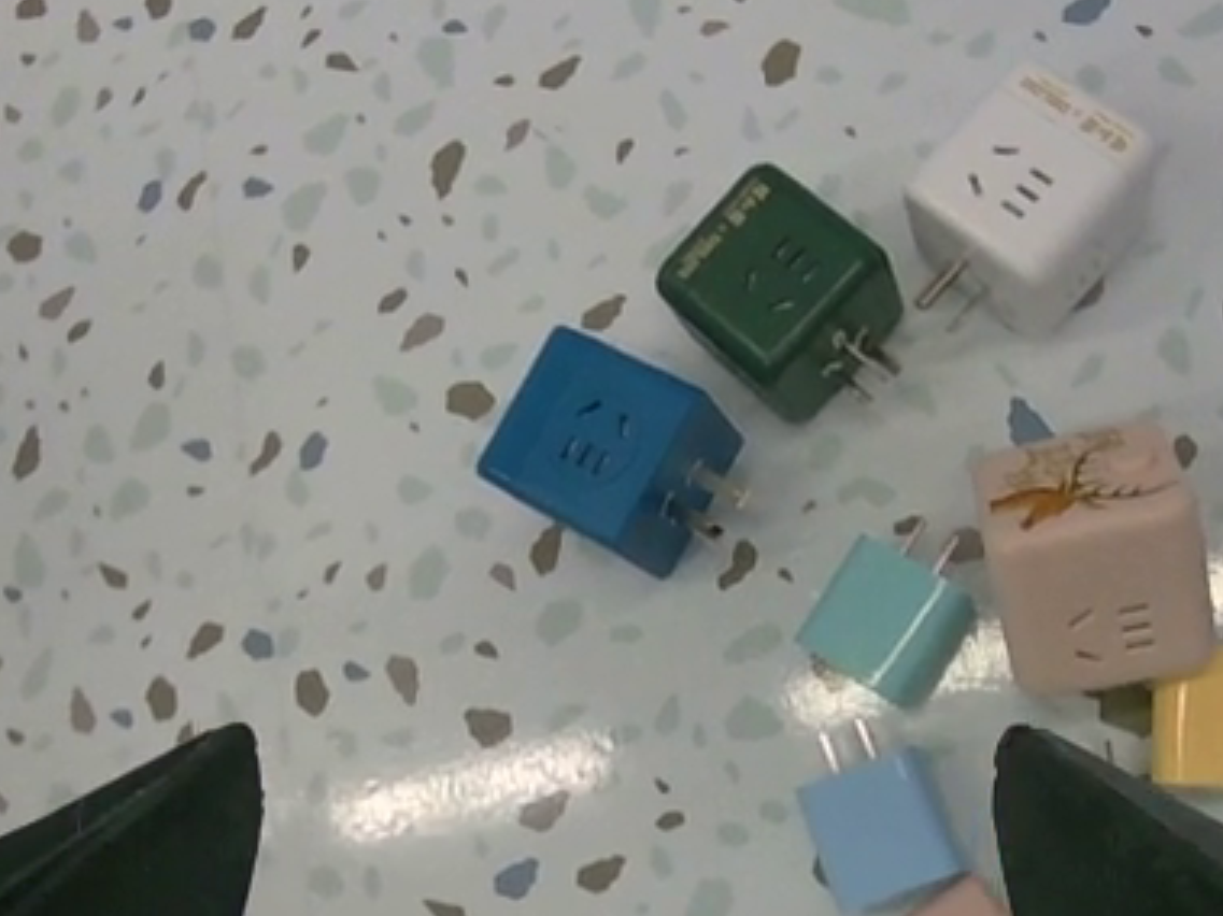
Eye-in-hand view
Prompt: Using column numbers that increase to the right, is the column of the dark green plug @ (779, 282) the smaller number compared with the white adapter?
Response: yes

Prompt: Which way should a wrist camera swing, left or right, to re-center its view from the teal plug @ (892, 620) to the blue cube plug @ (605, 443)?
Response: left

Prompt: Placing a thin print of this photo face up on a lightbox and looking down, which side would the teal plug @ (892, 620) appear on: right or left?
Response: right

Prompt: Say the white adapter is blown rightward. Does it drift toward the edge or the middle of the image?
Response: the edge

